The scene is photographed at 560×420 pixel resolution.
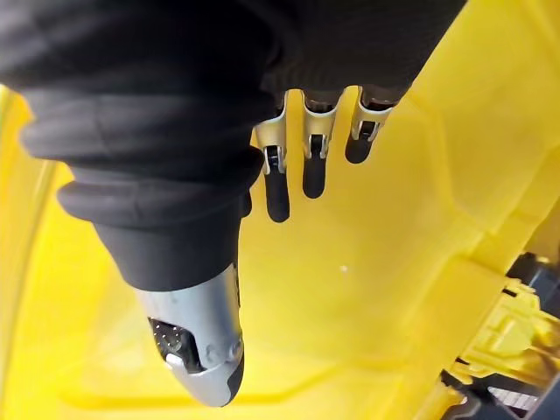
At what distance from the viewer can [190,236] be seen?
60mm

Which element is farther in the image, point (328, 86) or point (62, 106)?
point (328, 86)

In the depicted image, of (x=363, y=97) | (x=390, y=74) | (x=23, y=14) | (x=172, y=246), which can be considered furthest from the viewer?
(x=363, y=97)

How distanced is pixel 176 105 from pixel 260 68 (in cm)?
2.0

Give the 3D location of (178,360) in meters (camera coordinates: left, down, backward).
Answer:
(0.025, 0.038, -0.071)

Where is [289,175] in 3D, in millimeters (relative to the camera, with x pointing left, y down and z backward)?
(-11, -29, -173)

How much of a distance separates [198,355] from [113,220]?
0.042 m

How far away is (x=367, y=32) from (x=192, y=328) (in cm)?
8.4

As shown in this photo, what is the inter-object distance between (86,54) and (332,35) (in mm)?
50

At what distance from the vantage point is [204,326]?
2.73 inches

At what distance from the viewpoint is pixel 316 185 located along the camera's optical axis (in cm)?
16.3

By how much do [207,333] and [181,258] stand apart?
24mm

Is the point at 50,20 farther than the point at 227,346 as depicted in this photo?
No

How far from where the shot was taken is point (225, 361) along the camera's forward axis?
0.076 metres

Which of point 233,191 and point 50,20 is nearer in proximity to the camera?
point 50,20

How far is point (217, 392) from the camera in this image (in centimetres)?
8.0

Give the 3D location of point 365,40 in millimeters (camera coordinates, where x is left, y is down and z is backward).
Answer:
(-23, -44, -65)

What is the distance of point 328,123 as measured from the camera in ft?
0.446

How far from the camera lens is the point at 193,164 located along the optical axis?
53 millimetres

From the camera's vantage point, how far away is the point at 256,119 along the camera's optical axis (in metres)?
0.060

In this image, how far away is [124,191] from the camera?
5.5 centimetres

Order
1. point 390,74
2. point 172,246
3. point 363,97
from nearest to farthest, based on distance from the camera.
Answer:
1. point 172,246
2. point 390,74
3. point 363,97

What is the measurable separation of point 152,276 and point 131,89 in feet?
0.130
